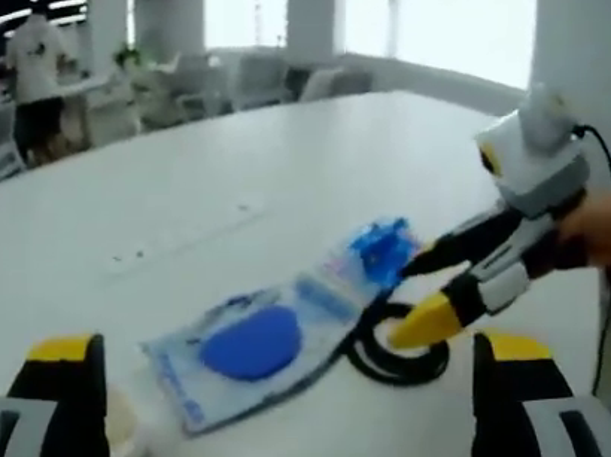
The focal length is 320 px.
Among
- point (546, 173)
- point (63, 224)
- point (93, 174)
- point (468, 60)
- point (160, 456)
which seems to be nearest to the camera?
point (546, 173)

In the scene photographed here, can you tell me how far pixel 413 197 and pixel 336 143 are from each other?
1.053 feet

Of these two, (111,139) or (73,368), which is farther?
(111,139)

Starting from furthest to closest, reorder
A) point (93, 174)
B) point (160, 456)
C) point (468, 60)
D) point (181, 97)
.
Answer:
point (181, 97) > point (468, 60) > point (93, 174) > point (160, 456)

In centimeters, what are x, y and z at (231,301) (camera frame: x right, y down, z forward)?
(-8.3, 8.4, 34.7)

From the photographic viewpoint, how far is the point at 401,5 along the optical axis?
1.926 m

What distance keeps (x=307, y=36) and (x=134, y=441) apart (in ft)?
10.445

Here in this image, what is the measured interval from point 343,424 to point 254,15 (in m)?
3.844

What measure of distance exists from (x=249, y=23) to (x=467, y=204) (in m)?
3.573

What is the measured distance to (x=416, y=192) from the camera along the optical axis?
613 mm

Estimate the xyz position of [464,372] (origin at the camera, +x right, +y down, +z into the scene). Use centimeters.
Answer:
(16.7, 15.4, 27.8)

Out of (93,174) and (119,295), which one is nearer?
(119,295)

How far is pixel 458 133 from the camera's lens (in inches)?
41.44

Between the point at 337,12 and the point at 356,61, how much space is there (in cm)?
49.6

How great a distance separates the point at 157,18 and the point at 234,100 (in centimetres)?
413.3

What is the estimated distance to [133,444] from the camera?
0.143m

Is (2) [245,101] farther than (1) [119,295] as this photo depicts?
Yes

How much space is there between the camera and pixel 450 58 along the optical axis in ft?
6.202

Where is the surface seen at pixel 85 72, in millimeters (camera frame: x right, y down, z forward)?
(-3720, -2599, 3927)

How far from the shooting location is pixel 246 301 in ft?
1.144

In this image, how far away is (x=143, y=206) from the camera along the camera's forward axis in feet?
1.705

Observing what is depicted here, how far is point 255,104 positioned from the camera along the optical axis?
2343mm

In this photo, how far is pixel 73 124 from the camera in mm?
2099
